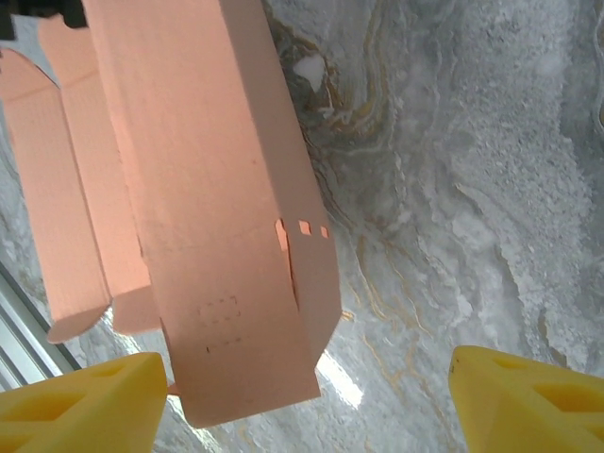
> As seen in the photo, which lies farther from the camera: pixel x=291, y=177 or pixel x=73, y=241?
pixel x=73, y=241
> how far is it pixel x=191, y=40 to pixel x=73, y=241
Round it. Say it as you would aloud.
eighteen centimetres
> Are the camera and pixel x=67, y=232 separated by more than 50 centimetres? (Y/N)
N
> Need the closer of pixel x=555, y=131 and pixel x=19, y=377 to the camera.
pixel x=555, y=131
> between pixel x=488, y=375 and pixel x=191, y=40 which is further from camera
pixel x=191, y=40
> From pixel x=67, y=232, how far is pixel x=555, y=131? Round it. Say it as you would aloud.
twenty-eight centimetres
